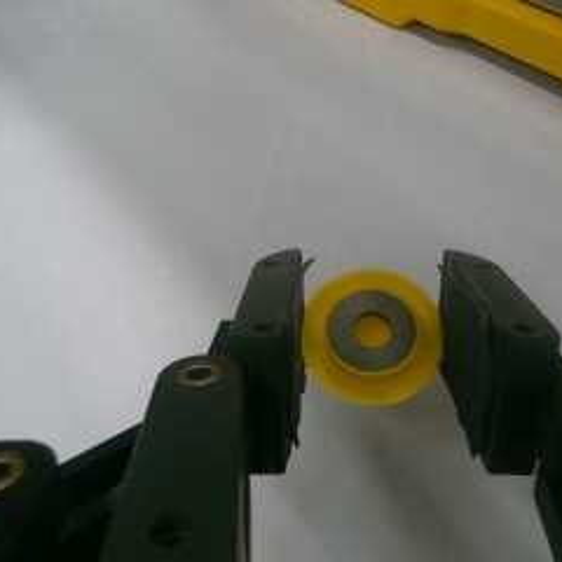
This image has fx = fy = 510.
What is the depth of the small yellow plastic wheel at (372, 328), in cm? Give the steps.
Real size ≈ 2.3 cm
Edges: (372, 270), (372, 403)
Apparent size = 403 - 270 = 133 px
Depth = focal length · real size / apparent size = 510 · 2.3 / 133 = 8.8 cm
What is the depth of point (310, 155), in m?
0.19
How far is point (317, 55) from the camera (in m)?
0.22
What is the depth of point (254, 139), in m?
0.19
